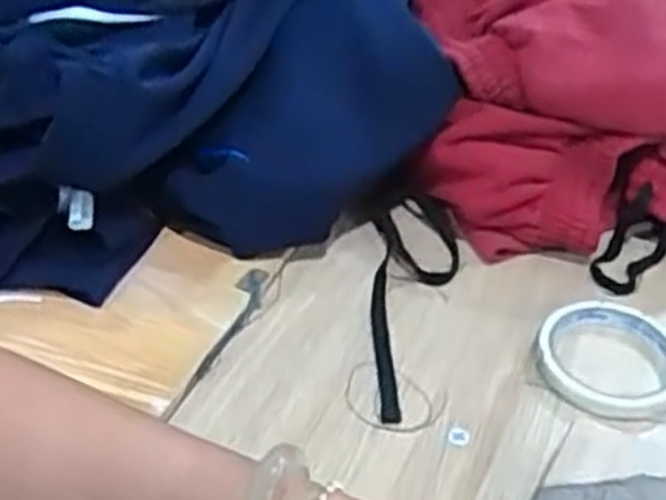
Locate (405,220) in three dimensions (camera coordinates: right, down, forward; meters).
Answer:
(0.056, -0.023, 0.724)

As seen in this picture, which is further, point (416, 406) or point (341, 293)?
point (341, 293)

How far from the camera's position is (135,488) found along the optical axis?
1.192 feet

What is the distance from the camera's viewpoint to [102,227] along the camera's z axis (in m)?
0.646

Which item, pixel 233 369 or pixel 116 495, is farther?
pixel 233 369

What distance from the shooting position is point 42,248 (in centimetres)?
62.7

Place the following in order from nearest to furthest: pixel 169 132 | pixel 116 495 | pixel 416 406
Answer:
1. pixel 116 495
2. pixel 416 406
3. pixel 169 132

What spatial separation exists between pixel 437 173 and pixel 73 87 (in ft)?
0.861

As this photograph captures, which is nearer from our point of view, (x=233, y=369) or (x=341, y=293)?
(x=233, y=369)

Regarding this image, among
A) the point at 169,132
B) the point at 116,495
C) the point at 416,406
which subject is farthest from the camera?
the point at 169,132

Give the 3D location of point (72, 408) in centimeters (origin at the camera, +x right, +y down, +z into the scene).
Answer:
(-10.4, 6.3, 37.9)

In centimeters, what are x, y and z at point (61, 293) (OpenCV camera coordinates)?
(-17.8, 2.9, 62.4)

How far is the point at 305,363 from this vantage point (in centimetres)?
59.5

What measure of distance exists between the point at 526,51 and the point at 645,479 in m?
0.325

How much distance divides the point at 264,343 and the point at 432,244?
0.560 ft

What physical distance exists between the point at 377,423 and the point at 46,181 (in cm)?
27.2

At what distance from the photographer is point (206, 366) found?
594 millimetres

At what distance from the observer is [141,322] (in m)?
0.618

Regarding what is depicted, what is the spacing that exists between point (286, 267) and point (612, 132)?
10.02 inches

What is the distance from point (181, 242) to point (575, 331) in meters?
0.282

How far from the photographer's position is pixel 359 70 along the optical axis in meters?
0.718

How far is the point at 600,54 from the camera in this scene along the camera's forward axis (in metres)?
0.671

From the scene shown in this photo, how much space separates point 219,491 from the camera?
0.358 metres
